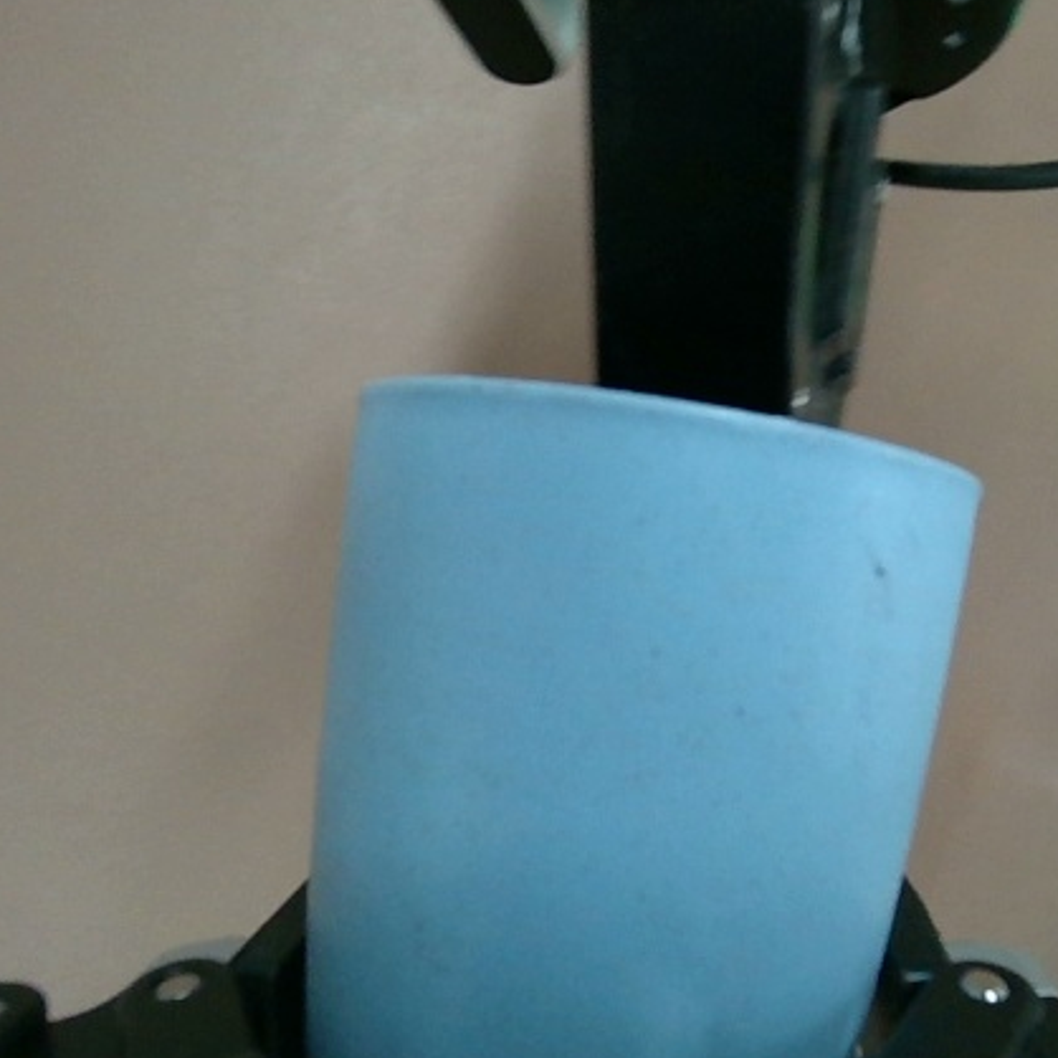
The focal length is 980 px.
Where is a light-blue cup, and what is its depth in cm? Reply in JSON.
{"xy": [646, 628], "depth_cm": 10.6}
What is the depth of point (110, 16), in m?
0.42
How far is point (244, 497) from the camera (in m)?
0.42
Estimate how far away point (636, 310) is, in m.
0.14
